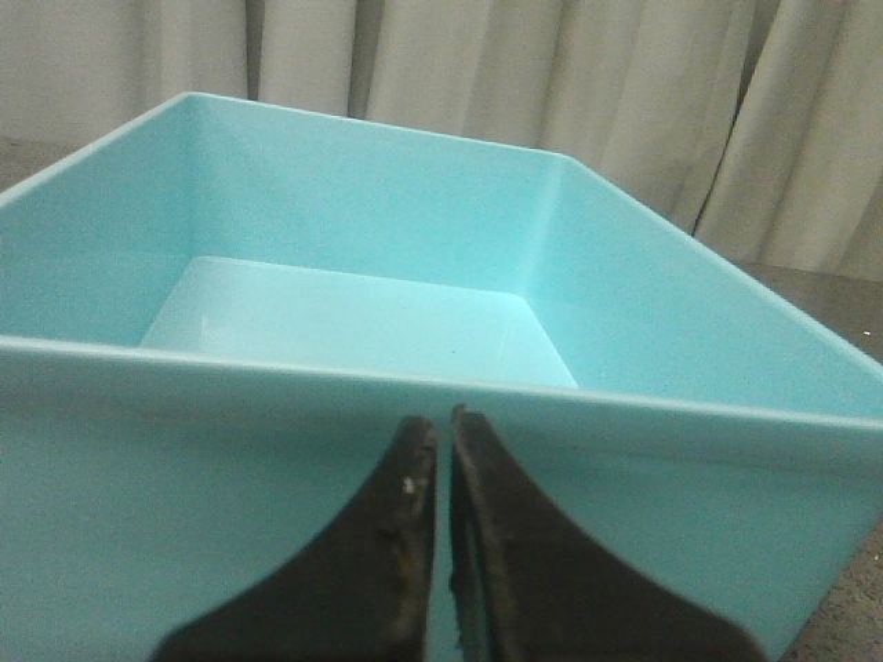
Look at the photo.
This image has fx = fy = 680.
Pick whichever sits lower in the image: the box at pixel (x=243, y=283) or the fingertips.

The fingertips

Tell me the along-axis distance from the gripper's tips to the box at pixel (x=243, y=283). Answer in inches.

Approx. 11.0 in

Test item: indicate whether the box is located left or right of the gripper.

Left

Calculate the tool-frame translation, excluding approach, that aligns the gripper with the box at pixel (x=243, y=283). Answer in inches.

Left by 4.4 in, then down by 2.2 in

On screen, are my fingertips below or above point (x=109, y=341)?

Below

